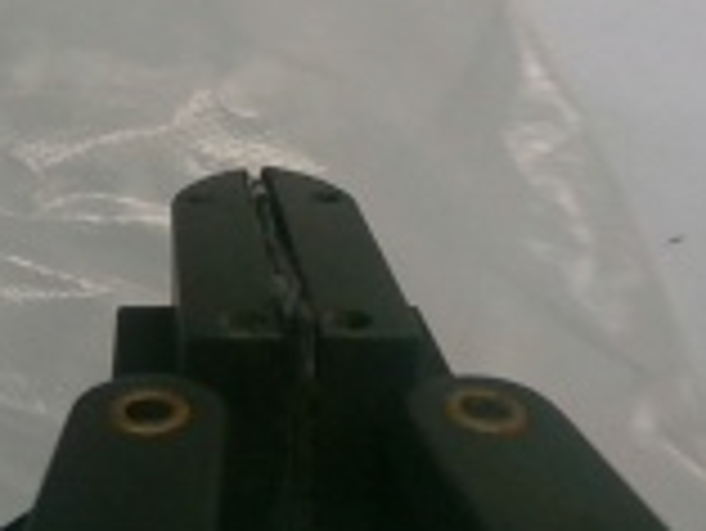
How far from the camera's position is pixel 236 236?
94 mm

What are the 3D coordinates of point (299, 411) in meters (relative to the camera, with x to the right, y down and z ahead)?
(-0.005, 0.012, 0.080)

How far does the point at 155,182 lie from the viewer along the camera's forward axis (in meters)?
0.194

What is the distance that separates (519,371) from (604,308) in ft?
0.071

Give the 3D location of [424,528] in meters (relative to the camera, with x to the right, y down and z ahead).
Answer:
(0.004, 0.018, 0.069)

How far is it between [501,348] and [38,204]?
9.2 cm

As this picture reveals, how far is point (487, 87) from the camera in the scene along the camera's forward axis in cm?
21.7

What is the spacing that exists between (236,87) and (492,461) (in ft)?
0.495

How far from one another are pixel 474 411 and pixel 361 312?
0.013m

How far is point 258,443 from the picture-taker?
0.258 ft

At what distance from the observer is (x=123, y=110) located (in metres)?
0.200

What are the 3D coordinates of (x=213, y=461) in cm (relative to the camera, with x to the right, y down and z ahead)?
(-0.9, 1.3, 6.6)

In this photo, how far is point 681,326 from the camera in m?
0.193

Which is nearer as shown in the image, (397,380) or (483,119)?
(397,380)

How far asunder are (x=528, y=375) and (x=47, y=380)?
86 millimetres

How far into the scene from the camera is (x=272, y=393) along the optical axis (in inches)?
3.11

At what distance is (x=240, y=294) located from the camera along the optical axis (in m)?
0.084

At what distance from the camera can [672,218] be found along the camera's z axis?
20.4 centimetres

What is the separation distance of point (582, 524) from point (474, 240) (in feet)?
0.446
